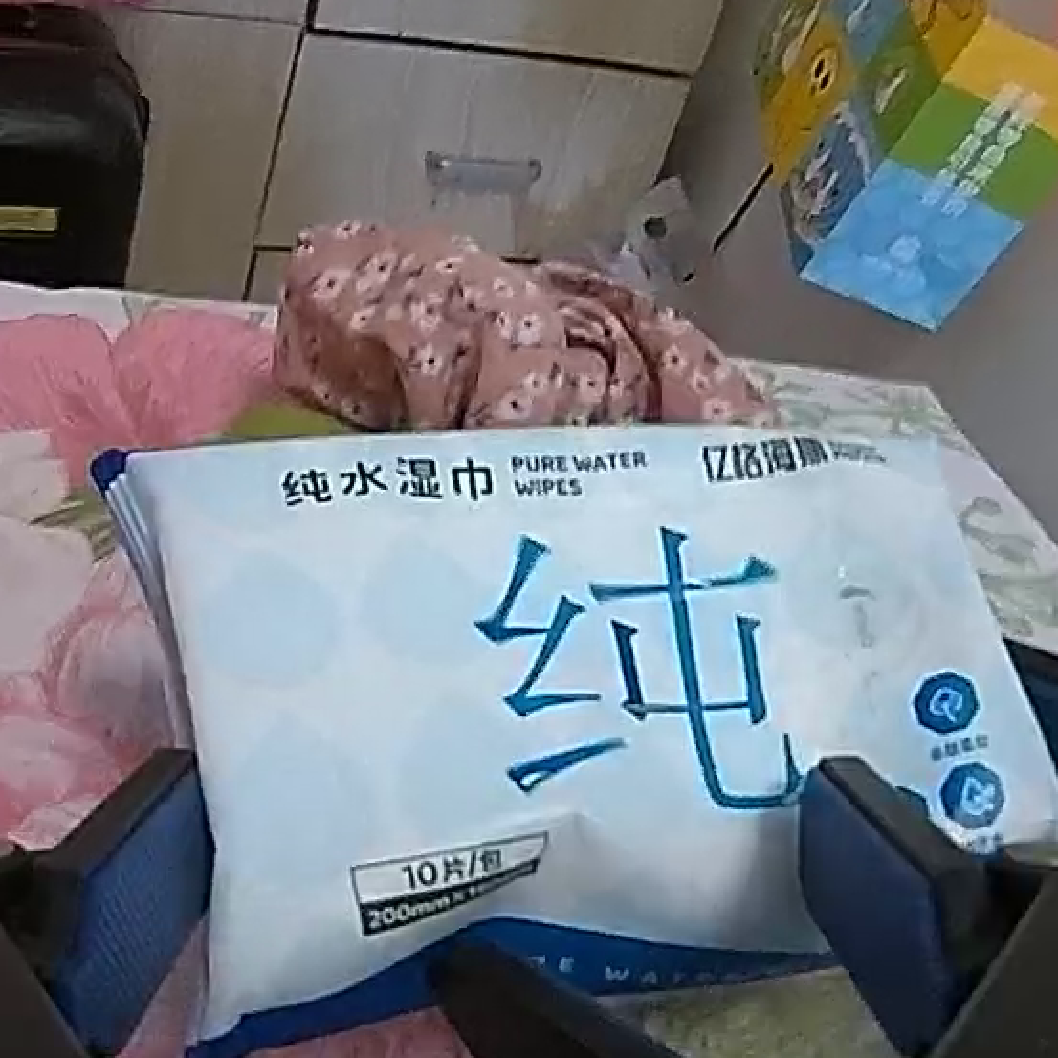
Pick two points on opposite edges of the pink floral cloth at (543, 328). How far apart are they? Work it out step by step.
Actual size ~ 8.3 cm
Edges: (276, 328), (699, 328)
Size in pixels = 699 - 276 = 423 px
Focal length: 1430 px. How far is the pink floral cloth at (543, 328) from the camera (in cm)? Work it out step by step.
Depth = focal length * actual size / size in pixels = 1430 * 8.3 / 423 = 28.1 cm
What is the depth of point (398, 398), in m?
0.267
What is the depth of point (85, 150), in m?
0.749
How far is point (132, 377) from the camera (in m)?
0.332
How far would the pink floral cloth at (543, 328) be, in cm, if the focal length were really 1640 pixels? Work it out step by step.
Depth = focal length * actual size / size in pixels = 1640 * 8.3 / 423 = 32.2 cm
